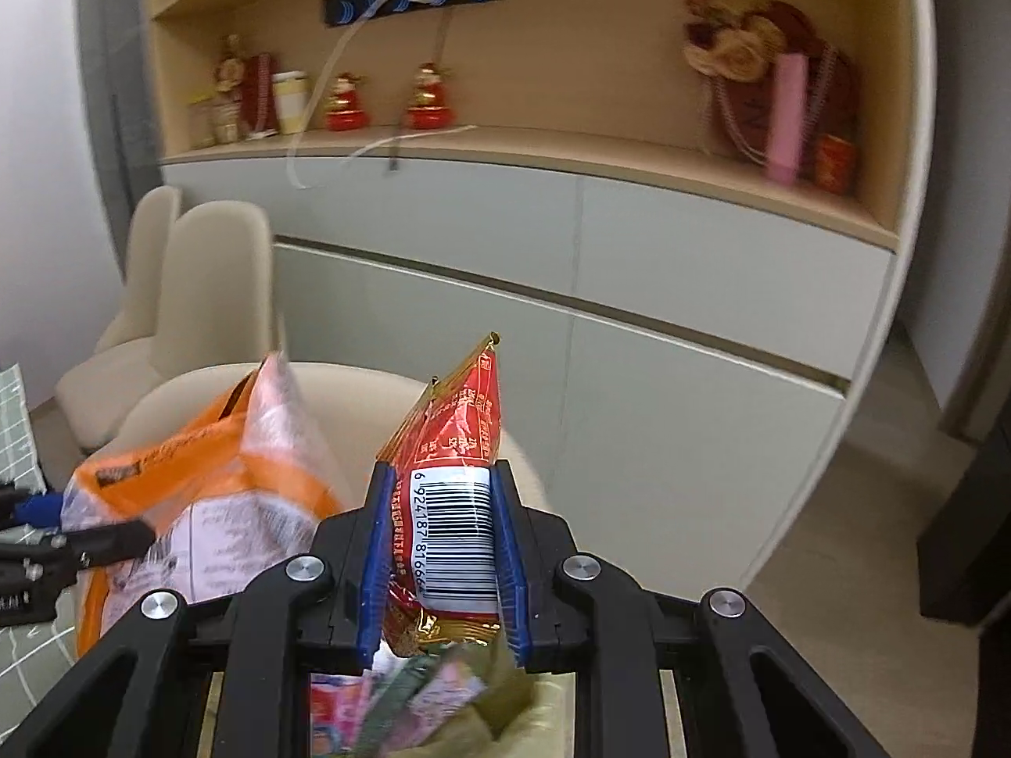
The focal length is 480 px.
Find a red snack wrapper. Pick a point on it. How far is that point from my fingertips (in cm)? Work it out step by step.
Where the fingertips would meet: at (444, 490), depth ≈ 12.9 cm
Red snack wrapper: at (440, 598), depth ≈ 10.4 cm
Ahead = object depth - fingertip depth = 10.4 - 12.9 = -2.5 cm
Right of the fingertips ≈ -0.1 cm
Down from the fingertips ≈ 2.0 cm
Total distance = √(ahead² + right² + down²) = √((-2.5)² + (-0.1)² + 2.0²) = 3.2 cm
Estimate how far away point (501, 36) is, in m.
0.786
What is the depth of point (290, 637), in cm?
6.3
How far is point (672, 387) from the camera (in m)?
0.622
